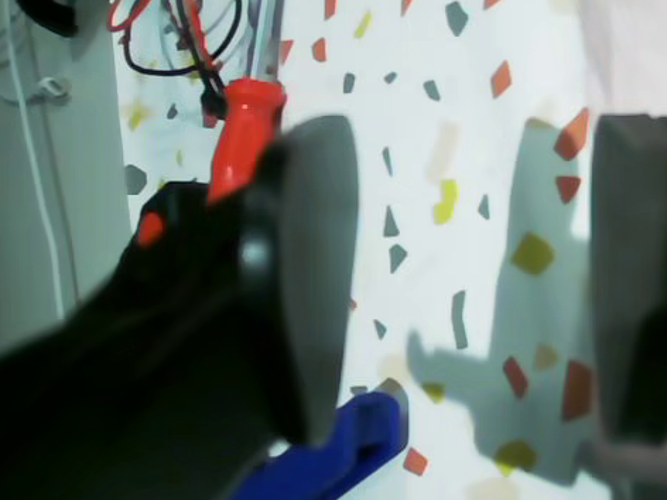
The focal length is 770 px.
> Camera distance of the spot at pixel (239, 274)?
A) 17.9 cm
B) 3.8 cm
C) 8.2 cm
C)
> Depth reading at the spot at pixel (462, 188)?
A) 19.7 cm
B) 12.7 cm
C) 47.6 cm
D) 30.6 cm
A)
> The spot at pixel (88, 140): more than 24 cm from the lens or not?
A) Yes
B) No
A)
> In this picture, how far from the camera is the spot at pixel (560, 291)?
A) 23.9 cm
B) 16.9 cm
B)
> What is the depth value of the spot at pixel (639, 397)?
A) 8.4 cm
B) 15.7 cm
A)
